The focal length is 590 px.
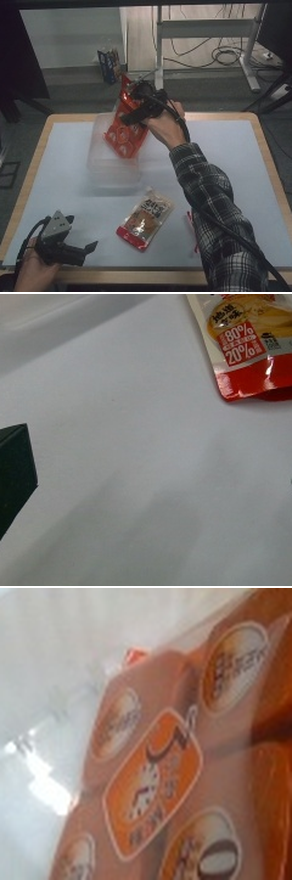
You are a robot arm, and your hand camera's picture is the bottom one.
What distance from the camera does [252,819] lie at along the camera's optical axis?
0.536 feet

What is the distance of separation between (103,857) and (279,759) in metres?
0.087

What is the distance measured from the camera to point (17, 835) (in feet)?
0.933

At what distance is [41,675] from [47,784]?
0.053m

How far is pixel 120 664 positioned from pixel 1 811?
0.095m

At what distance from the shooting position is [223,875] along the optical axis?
0.164 metres

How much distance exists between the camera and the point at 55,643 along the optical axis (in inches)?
10.97

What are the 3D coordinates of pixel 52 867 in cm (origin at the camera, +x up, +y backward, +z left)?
(-5.6, -25.2, 3.8)

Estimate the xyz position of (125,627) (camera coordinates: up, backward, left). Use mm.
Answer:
(55, -302, 10)

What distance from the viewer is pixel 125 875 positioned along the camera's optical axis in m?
0.209

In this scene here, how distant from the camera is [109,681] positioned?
0.290m

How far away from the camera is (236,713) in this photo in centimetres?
19.2

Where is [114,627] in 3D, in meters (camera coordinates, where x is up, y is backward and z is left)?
(0.055, -0.300, 0.015)

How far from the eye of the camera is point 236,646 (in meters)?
0.208

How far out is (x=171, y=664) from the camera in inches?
9.67

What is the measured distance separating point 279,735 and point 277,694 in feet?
0.046
